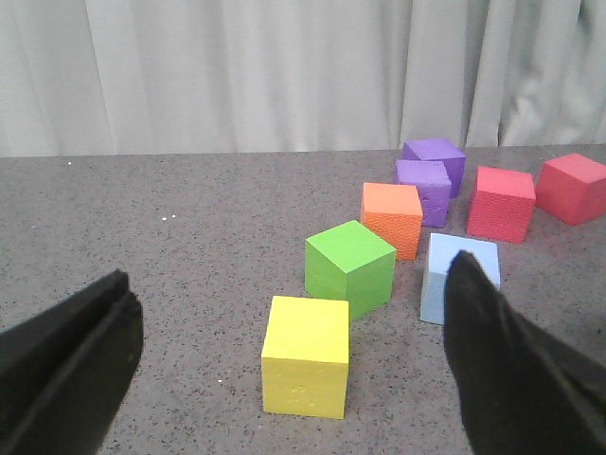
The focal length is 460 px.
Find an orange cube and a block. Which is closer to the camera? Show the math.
Orange cube: pixel (392, 210), depth ≈ 47.8 cm
Block: pixel (306, 346), depth ≈ 32.5 cm
Depths: 32.5 < 47.8
Closer to the camera: block
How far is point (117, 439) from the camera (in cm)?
33.2
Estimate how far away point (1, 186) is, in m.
0.634
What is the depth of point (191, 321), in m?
0.427
